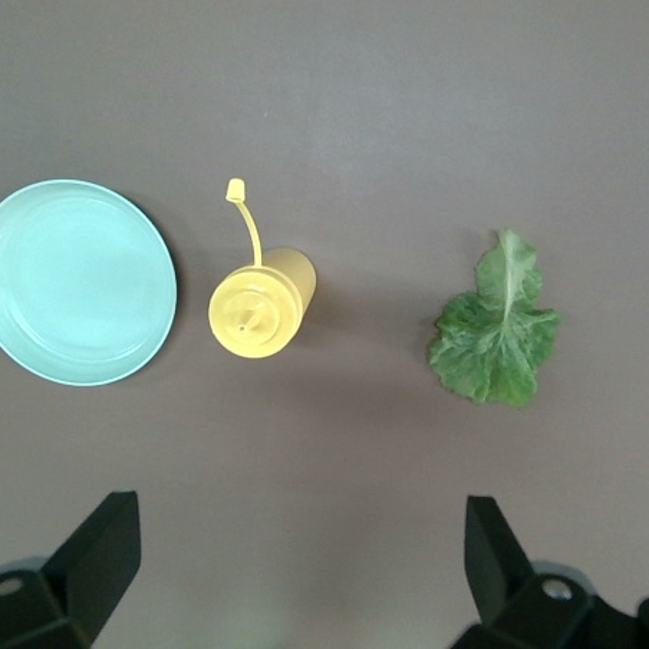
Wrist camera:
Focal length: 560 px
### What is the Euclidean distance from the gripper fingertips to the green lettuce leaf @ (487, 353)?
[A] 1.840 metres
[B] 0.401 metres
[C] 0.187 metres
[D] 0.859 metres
[B] 0.401 metres

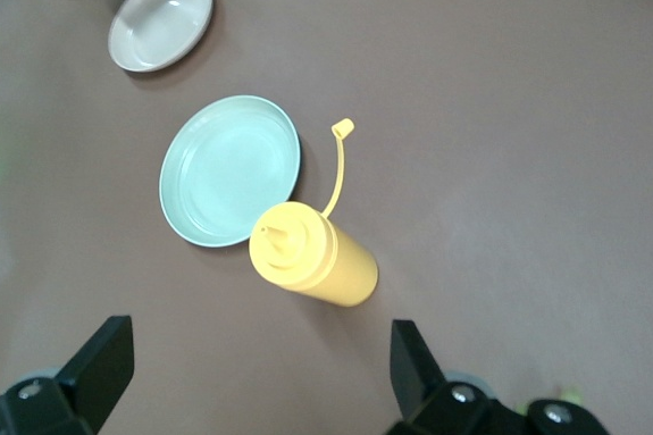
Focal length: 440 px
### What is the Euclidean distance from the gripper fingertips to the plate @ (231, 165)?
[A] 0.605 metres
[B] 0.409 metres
[B] 0.409 metres

